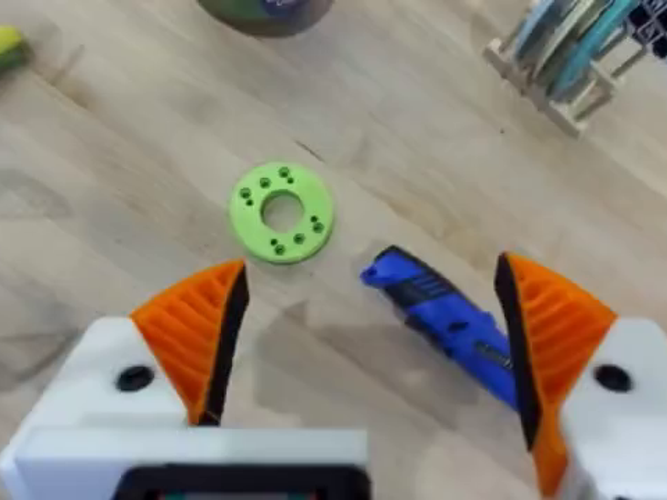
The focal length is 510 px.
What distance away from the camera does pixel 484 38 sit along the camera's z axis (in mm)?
505

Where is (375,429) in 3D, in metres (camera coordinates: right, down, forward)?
(0.037, 0.157, 0.444)

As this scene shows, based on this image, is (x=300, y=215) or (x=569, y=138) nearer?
(x=300, y=215)

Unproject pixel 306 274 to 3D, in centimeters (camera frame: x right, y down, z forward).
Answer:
(-2.4, 2.2, 45.5)

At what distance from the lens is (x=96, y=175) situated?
44.7cm

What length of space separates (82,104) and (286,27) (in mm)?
196

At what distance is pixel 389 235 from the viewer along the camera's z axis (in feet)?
1.533

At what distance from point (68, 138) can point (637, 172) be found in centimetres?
54.1

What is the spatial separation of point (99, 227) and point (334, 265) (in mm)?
202

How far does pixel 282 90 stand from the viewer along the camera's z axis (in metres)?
0.475

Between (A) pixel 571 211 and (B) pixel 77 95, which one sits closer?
(B) pixel 77 95

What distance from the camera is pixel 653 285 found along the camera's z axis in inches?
19.19

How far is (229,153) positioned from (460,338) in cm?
25.9

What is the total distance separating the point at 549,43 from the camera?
1.372 feet

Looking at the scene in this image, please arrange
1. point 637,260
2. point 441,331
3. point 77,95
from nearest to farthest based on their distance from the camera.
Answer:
point 441,331 → point 77,95 → point 637,260

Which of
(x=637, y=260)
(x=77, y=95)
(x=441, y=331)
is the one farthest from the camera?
(x=637, y=260)

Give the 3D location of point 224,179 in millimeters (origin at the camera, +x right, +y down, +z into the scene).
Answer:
(-97, -63, 458)

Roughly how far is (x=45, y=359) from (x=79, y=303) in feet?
0.166

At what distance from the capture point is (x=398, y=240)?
46.7 centimetres

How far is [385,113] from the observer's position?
0.483m

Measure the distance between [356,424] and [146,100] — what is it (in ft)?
1.117

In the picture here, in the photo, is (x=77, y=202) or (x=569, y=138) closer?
(x=77, y=202)

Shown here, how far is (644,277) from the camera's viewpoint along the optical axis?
1.599 feet
